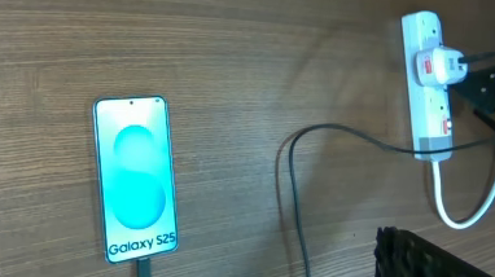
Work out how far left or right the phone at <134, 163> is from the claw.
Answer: Laterally, the phone at <134, 163> lies away from the gripper tips by 5.0 centimetres to the left.
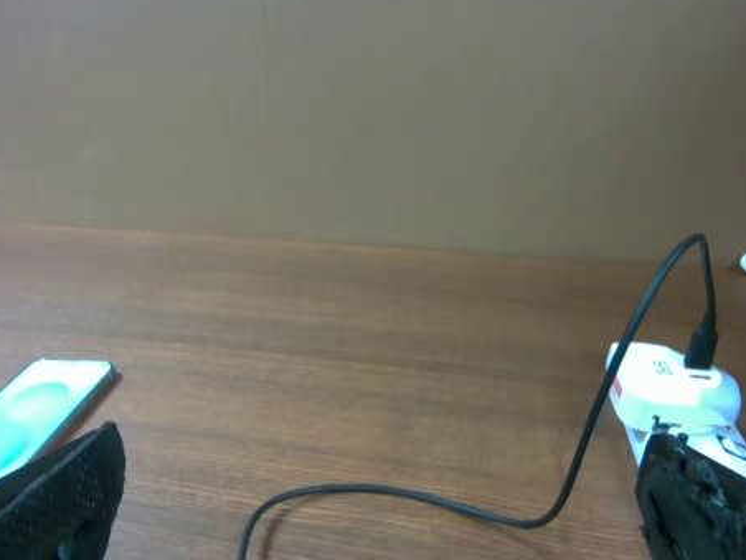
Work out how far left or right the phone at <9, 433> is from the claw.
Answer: Laterally, the phone at <9, 433> lies away from the gripper tips by 24.5 centimetres to the left.
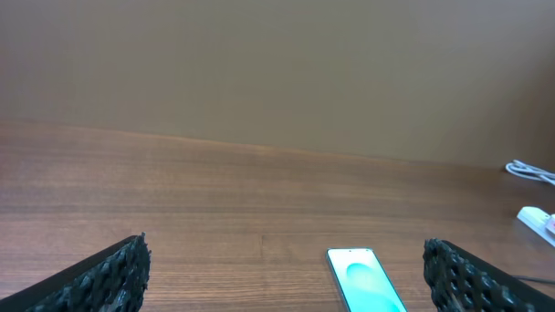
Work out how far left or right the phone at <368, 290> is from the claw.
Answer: Laterally, the phone at <368, 290> lies away from the gripper tips by 8.9 centimetres to the right.
